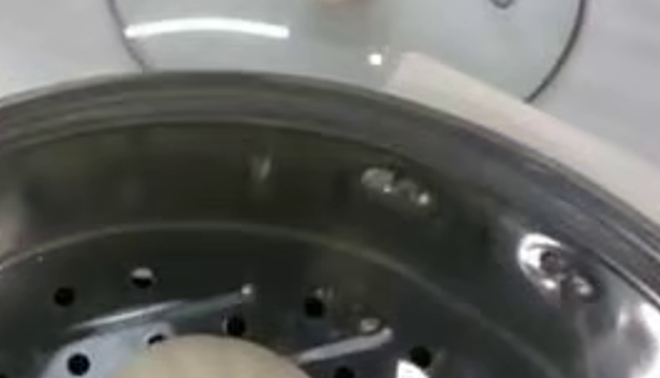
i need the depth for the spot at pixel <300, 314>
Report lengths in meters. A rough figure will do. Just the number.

0.25

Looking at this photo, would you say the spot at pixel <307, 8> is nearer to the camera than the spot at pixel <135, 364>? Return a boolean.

False

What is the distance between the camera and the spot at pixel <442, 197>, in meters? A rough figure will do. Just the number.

0.22

